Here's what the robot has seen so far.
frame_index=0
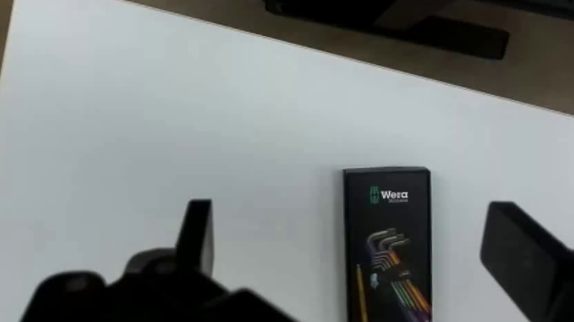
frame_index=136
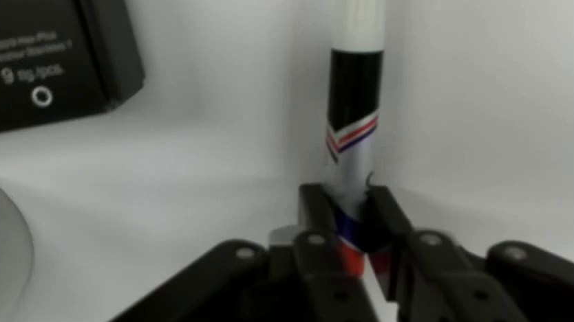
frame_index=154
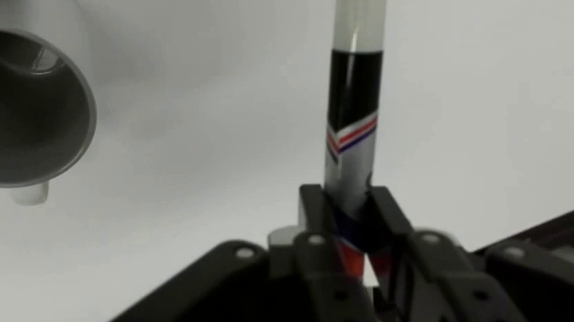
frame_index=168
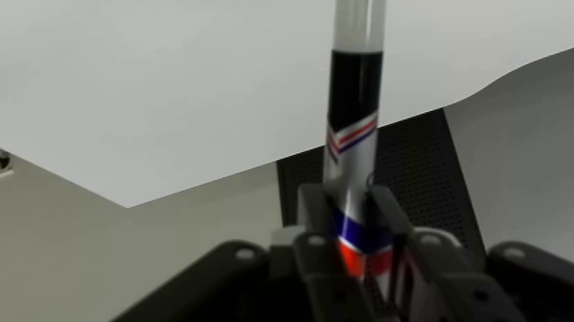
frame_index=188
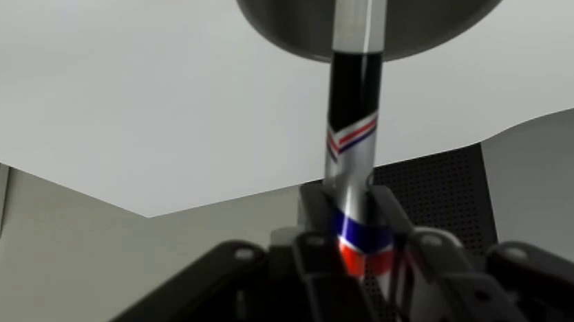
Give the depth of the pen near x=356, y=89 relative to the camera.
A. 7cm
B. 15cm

B

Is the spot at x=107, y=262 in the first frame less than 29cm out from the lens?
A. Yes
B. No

B

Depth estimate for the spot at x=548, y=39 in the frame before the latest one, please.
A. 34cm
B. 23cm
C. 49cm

C

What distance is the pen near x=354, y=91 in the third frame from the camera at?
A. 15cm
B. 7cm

A

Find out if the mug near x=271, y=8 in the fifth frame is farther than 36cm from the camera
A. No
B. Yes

A

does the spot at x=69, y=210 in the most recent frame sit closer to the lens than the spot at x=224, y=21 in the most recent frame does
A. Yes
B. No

B

